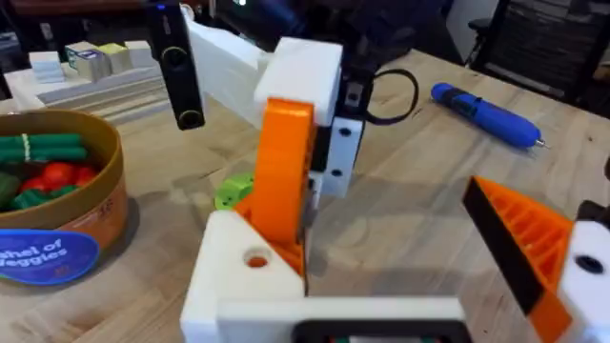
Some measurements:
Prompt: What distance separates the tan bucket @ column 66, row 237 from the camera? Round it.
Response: Approx. 26 cm.

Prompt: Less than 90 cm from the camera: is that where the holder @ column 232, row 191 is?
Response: Yes.

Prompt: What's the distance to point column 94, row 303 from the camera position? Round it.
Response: Approx. 28 cm.

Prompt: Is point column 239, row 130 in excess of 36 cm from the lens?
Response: Yes.

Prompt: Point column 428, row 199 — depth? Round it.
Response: Approx. 45 cm.

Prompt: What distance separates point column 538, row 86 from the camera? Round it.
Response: Approx. 153 cm.

